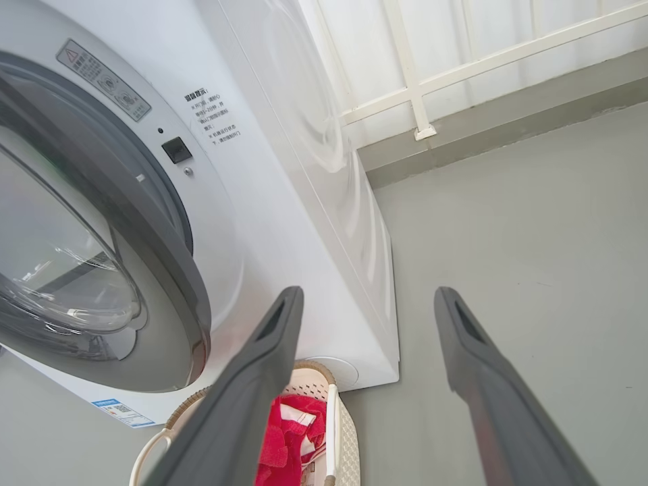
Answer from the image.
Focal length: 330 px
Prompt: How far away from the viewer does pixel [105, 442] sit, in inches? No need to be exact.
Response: 31 inches

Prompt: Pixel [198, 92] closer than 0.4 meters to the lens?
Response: Yes

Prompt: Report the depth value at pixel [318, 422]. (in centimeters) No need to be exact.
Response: 49 centimeters

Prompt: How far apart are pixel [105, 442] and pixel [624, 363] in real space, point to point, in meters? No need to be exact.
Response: 1.02 meters

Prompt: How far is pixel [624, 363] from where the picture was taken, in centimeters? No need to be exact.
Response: 41 centimeters

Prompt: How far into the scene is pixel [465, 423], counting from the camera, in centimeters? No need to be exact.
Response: 45 centimeters

